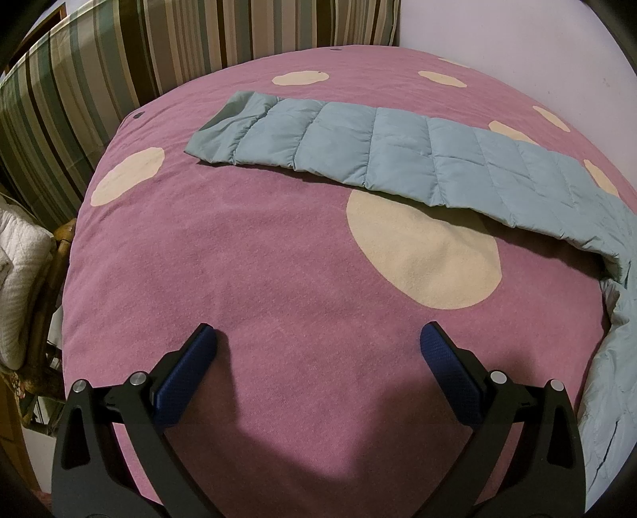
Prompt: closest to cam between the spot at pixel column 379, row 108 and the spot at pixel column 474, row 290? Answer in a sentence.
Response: The nearer to the camera, of the spot at pixel column 379, row 108 and the spot at pixel column 474, row 290, is the spot at pixel column 474, row 290.

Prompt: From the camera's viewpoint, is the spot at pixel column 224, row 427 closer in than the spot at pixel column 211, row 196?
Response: Yes

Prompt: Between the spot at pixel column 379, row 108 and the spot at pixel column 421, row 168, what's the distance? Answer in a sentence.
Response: As the crow flies, the spot at pixel column 379, row 108 to the spot at pixel column 421, row 168 is 10.6 cm.

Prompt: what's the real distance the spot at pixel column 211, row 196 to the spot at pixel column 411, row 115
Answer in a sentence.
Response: distance from the spot at pixel column 211, row 196 to the spot at pixel column 411, row 115 is roughly 20.9 cm

